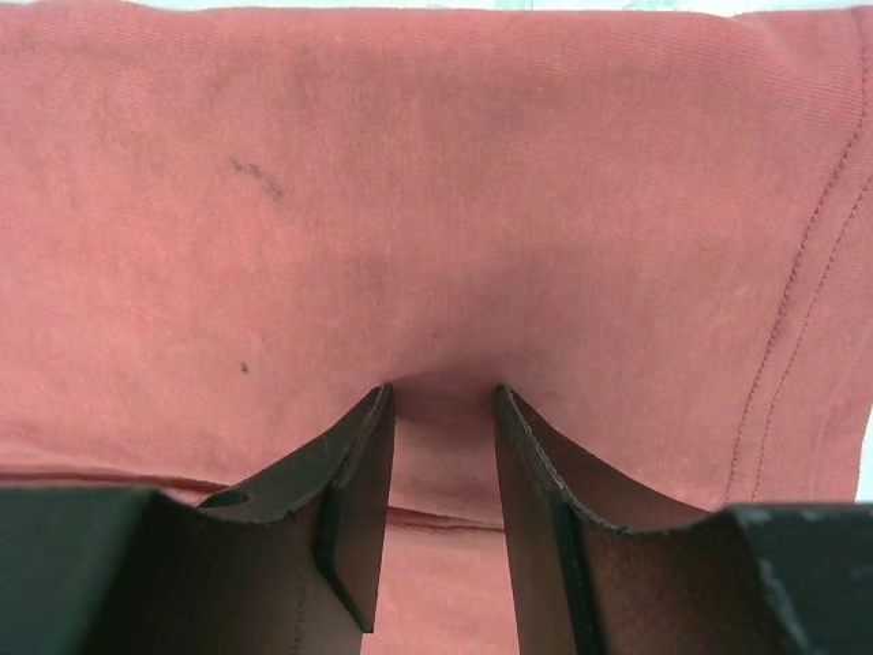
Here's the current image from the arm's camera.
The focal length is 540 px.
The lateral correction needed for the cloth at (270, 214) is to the left.
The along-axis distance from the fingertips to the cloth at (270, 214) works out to 3 cm.
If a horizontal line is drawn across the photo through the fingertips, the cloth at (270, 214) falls above it.
